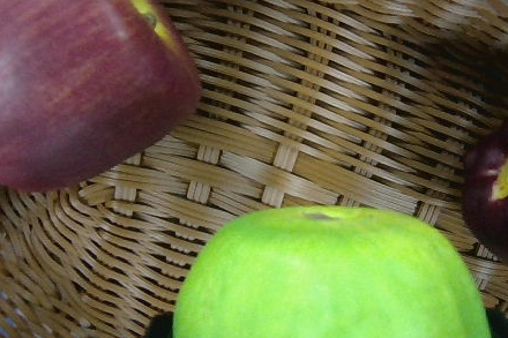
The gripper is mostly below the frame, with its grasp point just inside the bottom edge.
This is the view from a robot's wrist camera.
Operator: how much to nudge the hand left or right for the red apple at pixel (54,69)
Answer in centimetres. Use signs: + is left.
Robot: +7.1
